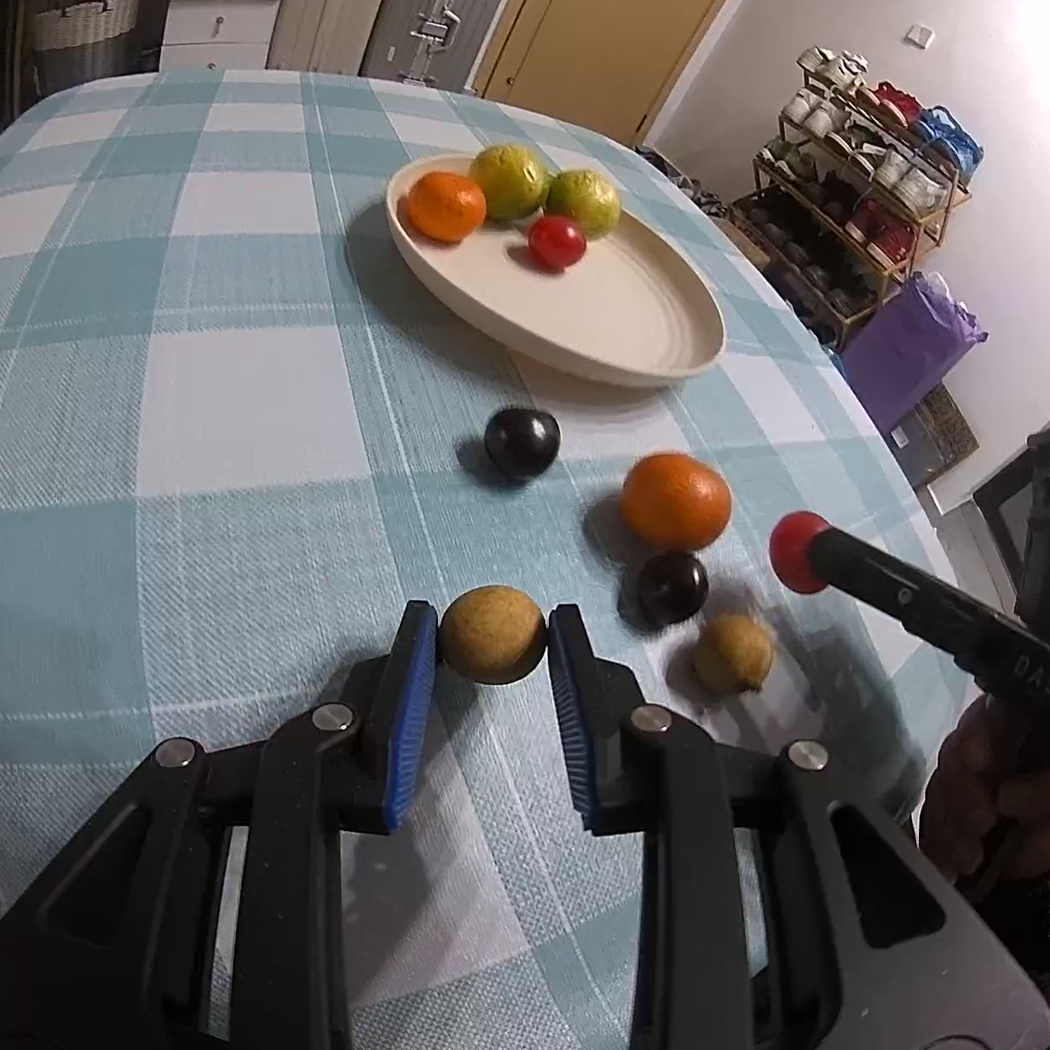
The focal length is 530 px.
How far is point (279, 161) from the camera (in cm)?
26.2
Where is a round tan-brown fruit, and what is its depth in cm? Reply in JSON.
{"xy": [489, 626], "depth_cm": 11.7}
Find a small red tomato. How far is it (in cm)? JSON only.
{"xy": [556, 238], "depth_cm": 25.6}
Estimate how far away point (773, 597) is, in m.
0.20
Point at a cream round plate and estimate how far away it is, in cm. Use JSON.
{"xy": [631, 315], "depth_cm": 27.8}
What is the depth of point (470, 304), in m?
0.20
